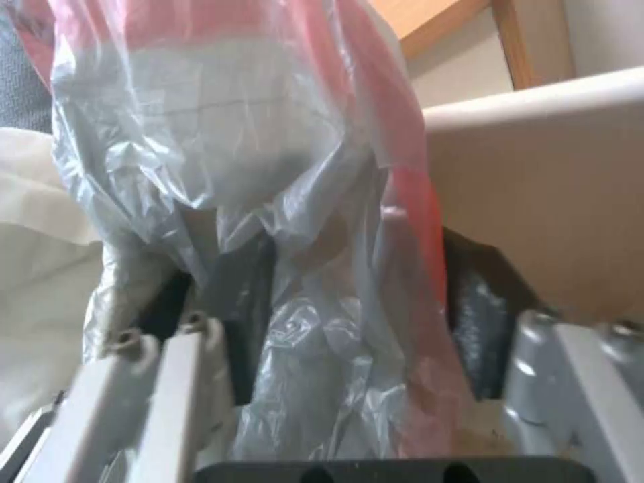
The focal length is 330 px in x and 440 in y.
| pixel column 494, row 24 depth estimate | 23.6 cm |
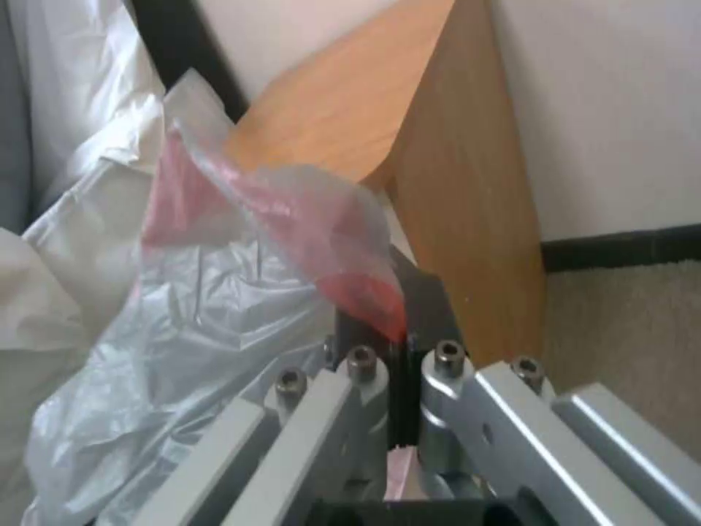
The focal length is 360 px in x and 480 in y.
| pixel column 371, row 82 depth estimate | 36.4 cm |
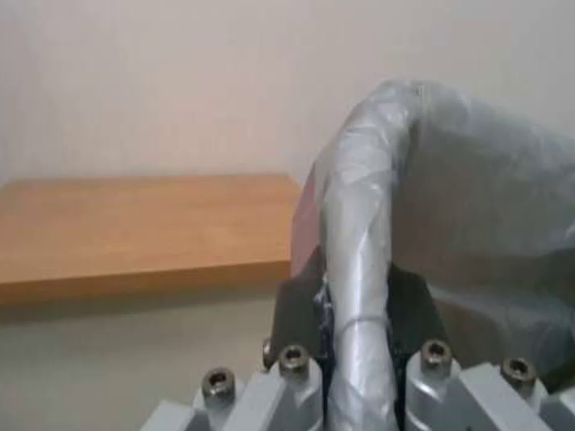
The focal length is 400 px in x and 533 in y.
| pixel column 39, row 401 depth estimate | 35.7 cm |
